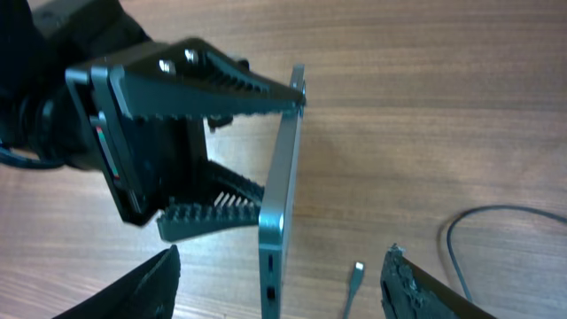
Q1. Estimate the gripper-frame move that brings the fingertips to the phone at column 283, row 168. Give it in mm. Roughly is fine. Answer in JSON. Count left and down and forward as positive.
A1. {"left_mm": -1, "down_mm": -25, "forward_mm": 20}

